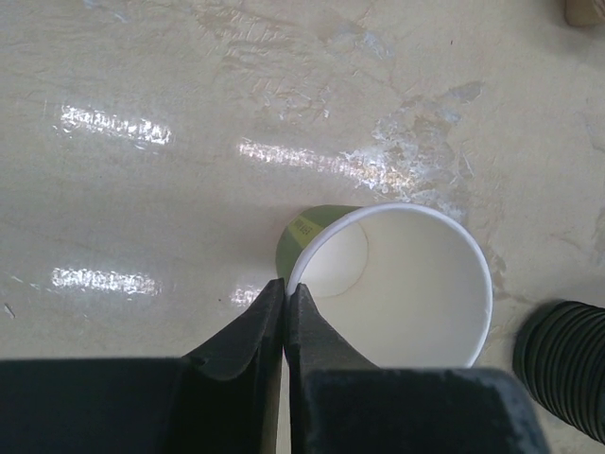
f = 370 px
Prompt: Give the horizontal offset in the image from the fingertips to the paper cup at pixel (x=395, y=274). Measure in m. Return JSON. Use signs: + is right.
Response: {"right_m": 0.056}

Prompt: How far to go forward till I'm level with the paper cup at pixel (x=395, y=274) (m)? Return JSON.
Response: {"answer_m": 0.036}

